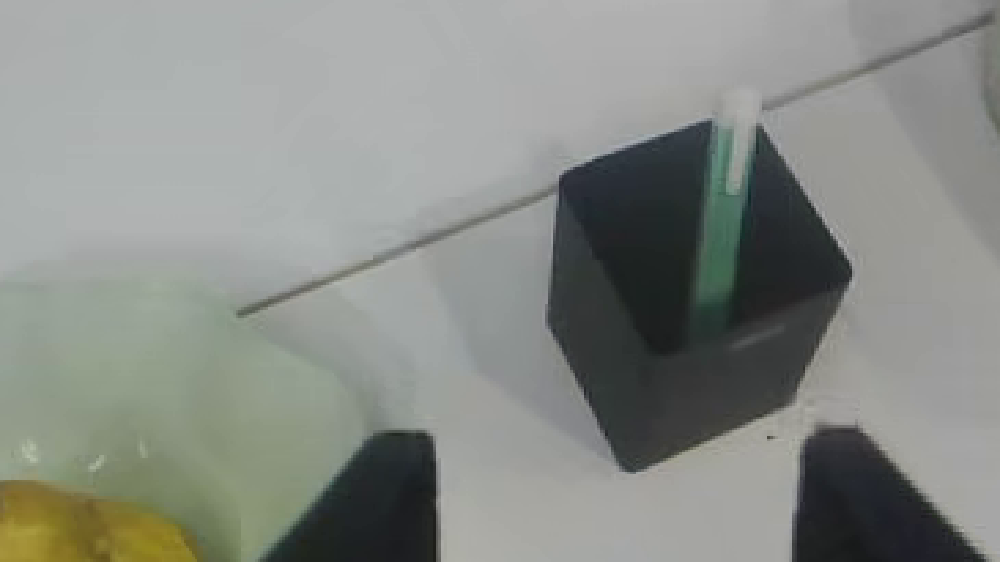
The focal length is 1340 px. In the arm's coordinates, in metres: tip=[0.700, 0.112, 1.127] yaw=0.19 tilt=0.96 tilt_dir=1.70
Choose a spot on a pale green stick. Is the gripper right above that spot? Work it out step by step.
Pale green stick: at (719, 212)
Spot straight below the gripper: below the image
Error right in the image: about 0.059 m
Error up in the image: about 0.192 m
Image right, in the arm's axes = (cos(yaw), sin(yaw)) = (cos(0.19), sin(0.19)) = (0.982, 0.189)
Image up, in the arm's axes = (-sin(yaw), cos(yaw)) = (-0.189, 0.982)
Move = error right * image right + error up * image up = 0.059 * (0.982, 0.189) + 0.192 * (-0.189, 0.982) = (0.022, 0.200) m
New position = tip + move = (0.700, 0.112) + (0.022, 0.200) = (0.722, 0.312) m
Length of the move = sqrt(0.022^2 + 0.200^2) = 0.201 m
Lined up (within 0.02 m)? 0.201 >= 0.02, so no
